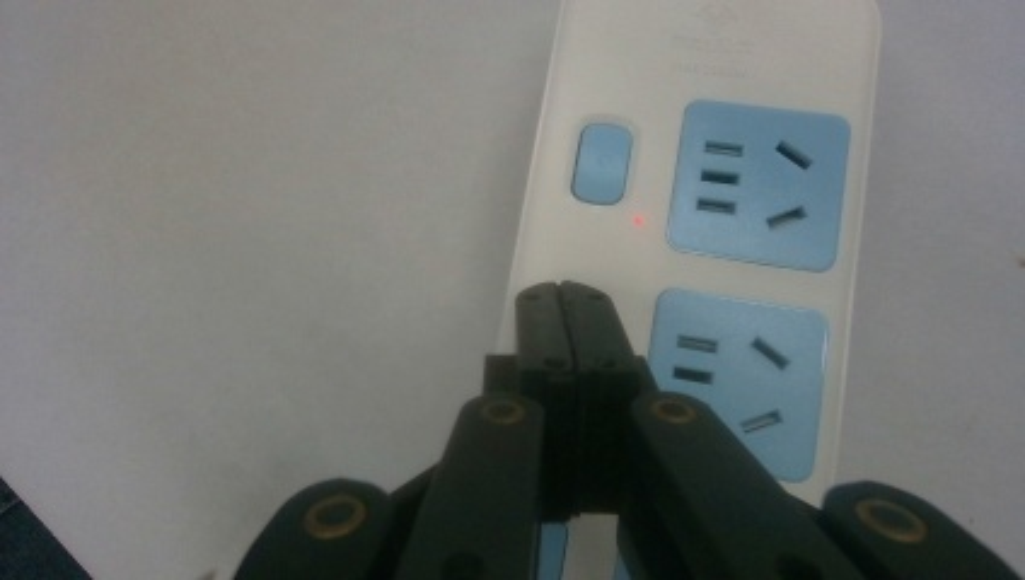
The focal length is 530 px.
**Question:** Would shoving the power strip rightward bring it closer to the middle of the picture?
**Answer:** No.

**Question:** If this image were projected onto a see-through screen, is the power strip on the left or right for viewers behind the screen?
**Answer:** Left.

